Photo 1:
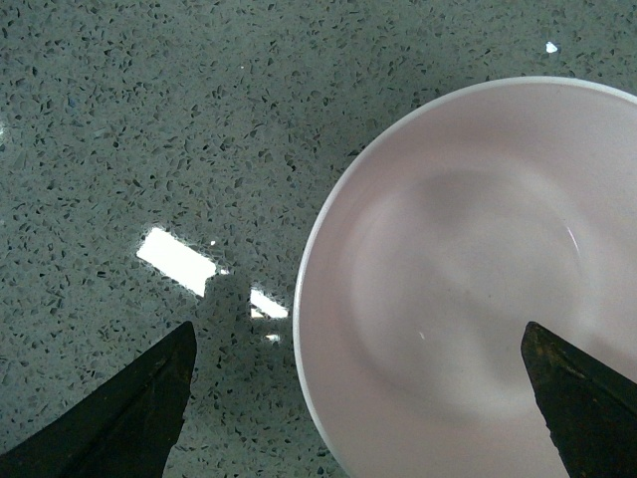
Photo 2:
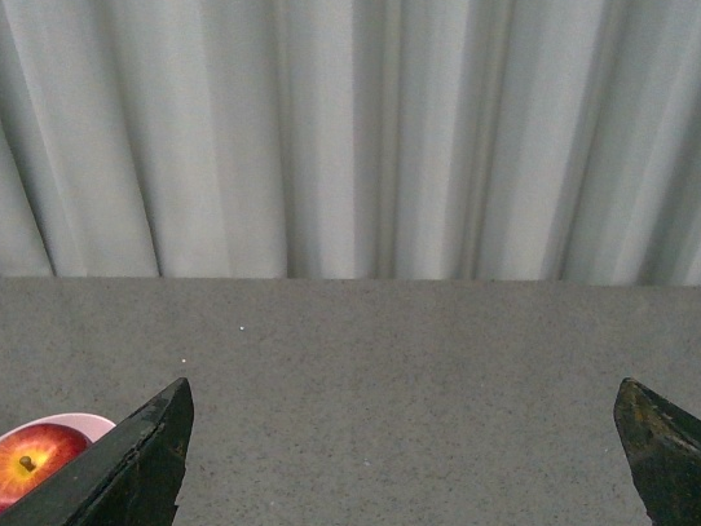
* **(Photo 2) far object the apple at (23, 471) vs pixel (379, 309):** pixel (379, 309)
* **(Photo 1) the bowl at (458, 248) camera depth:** 137 mm
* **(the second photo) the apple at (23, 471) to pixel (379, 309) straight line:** 403 mm
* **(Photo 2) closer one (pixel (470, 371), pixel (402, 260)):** pixel (470, 371)
